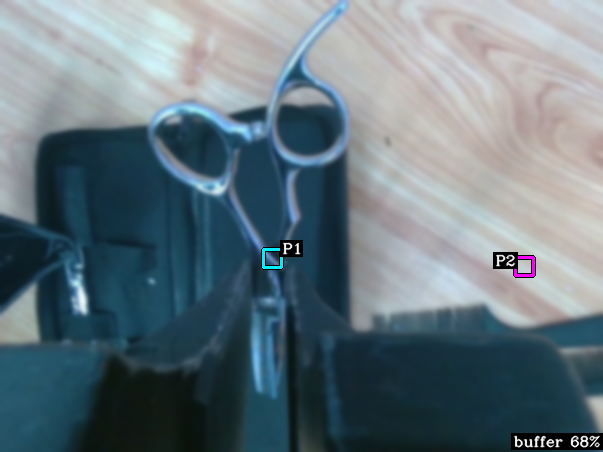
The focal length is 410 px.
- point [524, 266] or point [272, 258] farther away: point [524, 266]
